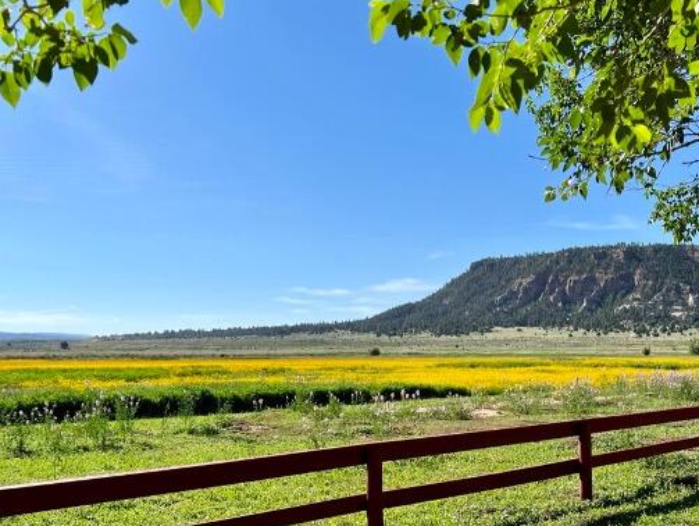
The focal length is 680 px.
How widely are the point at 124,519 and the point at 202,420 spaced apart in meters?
12.2

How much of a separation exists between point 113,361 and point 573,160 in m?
76.8

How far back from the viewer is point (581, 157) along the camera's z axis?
894 centimetres

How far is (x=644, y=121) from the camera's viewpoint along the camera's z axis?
4578 millimetres

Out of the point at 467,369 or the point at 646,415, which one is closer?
the point at 646,415

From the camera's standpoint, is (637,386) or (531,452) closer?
(531,452)

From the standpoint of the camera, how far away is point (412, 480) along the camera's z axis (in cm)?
1254

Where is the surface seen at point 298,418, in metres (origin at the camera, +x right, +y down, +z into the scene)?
(-1.77, 5.35, 23.49)

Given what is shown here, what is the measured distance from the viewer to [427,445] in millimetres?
8256

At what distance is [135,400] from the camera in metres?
25.7

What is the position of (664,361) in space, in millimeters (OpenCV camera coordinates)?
(29397, 9154, 64193)

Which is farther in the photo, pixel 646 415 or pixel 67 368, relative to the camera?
pixel 67 368

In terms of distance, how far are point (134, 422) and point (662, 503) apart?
1641 centimetres

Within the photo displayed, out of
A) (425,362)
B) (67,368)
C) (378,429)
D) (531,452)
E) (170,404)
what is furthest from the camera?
(425,362)

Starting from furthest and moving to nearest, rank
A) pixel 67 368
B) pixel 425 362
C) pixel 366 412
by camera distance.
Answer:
1. pixel 425 362
2. pixel 67 368
3. pixel 366 412

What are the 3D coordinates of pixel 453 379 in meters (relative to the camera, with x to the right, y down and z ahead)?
(6.14, 6.85, 40.37)

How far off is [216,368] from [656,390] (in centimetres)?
3520

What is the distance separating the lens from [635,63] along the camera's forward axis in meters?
5.37

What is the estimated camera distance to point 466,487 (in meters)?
8.54

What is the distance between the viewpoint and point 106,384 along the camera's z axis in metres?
38.1

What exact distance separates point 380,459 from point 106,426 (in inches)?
476

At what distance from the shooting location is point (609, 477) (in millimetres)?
11784

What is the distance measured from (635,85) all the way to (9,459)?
14.9 metres
